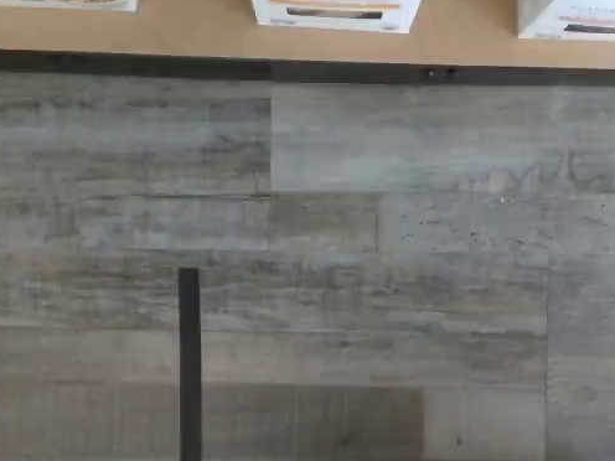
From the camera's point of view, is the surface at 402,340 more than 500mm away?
yep
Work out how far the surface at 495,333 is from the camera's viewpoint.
about 657mm
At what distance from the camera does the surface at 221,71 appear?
about 672mm
